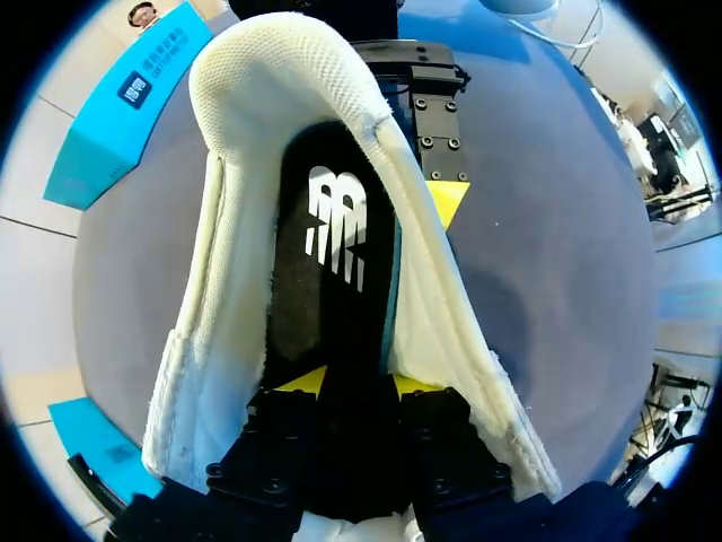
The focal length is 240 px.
- the surface at (161, 259) distance to camera: 16.5 centimeters
- dist the surface at (195, 134) to the surface at (457, 403): 30.4 centimeters
- measured depth of the surface at (195, 134): 17.5 centimeters
- depth at the surface at (540, 385): 11.7 centimeters
